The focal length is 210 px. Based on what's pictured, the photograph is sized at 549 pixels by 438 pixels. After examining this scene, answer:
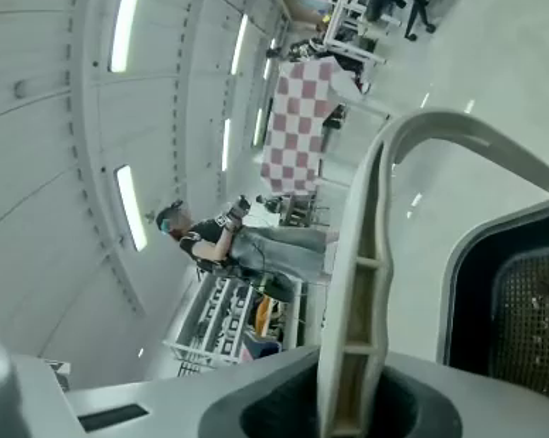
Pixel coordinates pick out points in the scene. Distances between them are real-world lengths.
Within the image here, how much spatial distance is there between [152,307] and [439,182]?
4584 millimetres

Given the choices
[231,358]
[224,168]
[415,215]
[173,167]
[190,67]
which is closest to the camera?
[415,215]

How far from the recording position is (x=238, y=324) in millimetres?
3133

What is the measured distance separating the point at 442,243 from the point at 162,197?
4110mm

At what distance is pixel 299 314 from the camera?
333.6 cm

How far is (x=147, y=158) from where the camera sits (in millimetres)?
3169

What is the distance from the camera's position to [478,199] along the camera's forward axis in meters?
0.448

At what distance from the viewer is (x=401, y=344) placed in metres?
0.662

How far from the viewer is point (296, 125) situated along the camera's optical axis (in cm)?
103.6

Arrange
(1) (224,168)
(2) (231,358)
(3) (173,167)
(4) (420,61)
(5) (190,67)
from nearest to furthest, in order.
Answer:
(4) (420,61) < (2) (231,358) < (5) (190,67) < (3) (173,167) < (1) (224,168)

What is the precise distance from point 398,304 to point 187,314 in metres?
3.074

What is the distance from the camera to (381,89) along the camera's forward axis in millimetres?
1939

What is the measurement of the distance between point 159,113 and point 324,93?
3.106 m

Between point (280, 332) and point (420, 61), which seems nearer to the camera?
point (420, 61)

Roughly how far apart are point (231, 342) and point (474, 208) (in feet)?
10.759

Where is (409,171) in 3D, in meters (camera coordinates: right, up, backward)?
(0.685, 0.269, -0.954)

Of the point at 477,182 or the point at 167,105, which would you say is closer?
the point at 477,182

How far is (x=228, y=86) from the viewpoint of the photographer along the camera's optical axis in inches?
185.75

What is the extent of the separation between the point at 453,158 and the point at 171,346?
11.585ft

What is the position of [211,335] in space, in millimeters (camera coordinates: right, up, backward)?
(-982, -1633, -2892)

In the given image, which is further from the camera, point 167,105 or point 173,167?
point 173,167

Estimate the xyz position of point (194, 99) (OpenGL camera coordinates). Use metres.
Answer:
(-1.557, 2.188, -3.848)

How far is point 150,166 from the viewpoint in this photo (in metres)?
3.281
